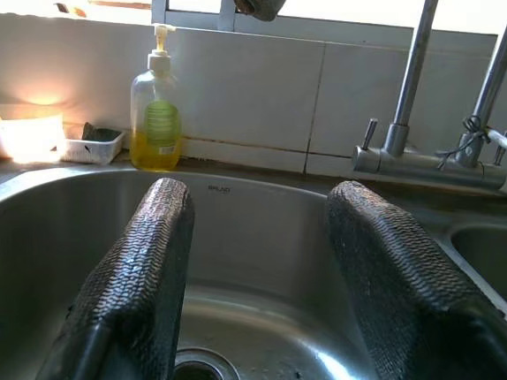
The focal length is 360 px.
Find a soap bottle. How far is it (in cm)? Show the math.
Position in the image: (155, 119)
Opposite edges: (155, 24), (155, 169)
Span in the image = 169 - 24 = 145 px
Real span ≈ 18.5 cm
Depth = focal length · real span / span in the image = 360 · 18.5 / 145 = 45.9 cm
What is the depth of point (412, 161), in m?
0.396
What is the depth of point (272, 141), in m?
0.520
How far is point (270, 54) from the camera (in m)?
0.489
